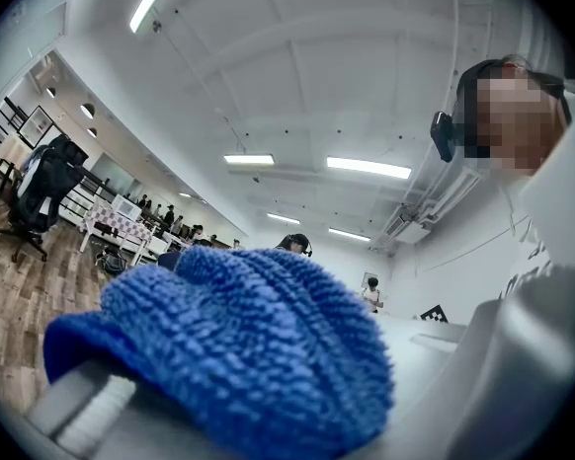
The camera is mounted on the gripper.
Input: Give me the range from the camera to the point at [200, 155]. Answer in m.
Output: 3.38 m
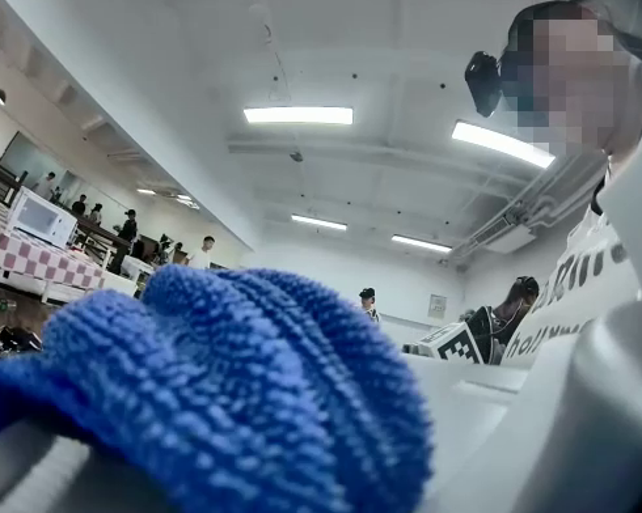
Input: Give me the range from the camera to the point at [381, 198]. Answer in m.
Output: 3.86 m
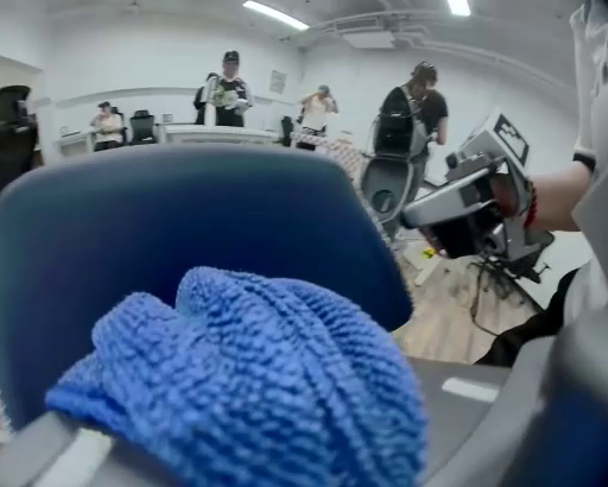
Input: Give me the range from the camera to the point at [183, 115]. Answer in m.
Output: 2.76 m
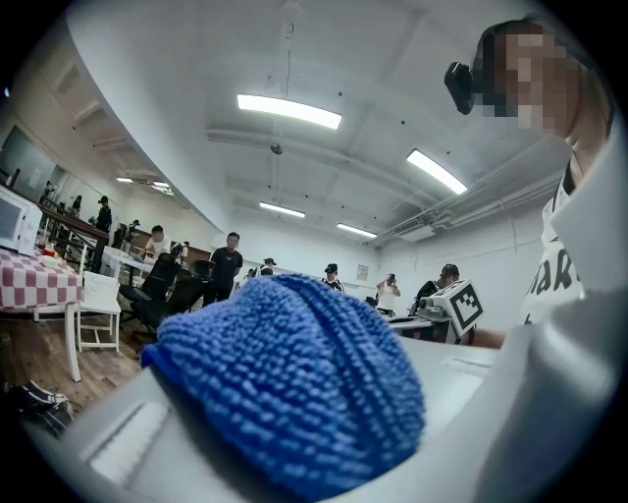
Input: Give me the range from the camera to the point at [235, 214]. Answer in m.
Output: 4.80 m
